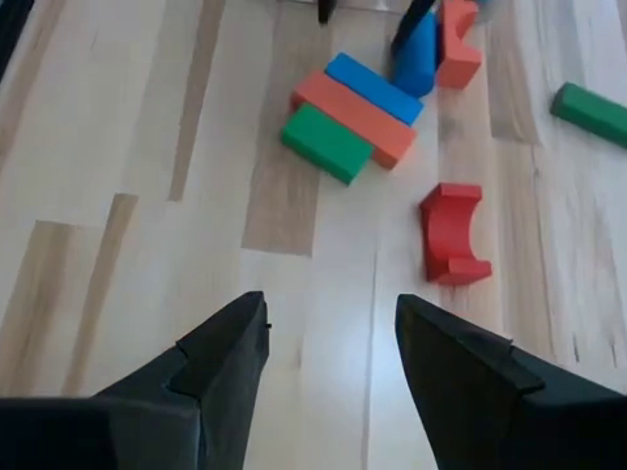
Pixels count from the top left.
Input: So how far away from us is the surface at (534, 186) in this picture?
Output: Roughly 322 mm.
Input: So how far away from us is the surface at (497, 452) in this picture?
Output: Roughly 63 mm.
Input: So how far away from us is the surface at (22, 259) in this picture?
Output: Roughly 248 mm.
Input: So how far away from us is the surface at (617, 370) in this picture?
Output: Roughly 283 mm.
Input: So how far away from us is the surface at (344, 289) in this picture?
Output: Roughly 273 mm.
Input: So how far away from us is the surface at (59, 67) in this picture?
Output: Roughly 296 mm.
